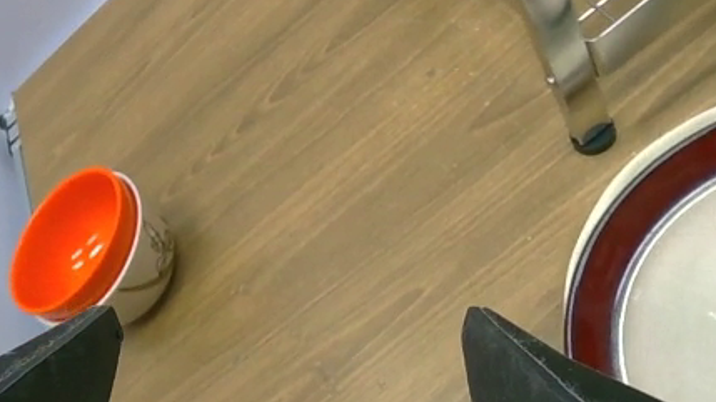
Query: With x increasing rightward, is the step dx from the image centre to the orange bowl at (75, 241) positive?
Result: no
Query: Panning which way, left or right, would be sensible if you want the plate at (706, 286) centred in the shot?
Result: right
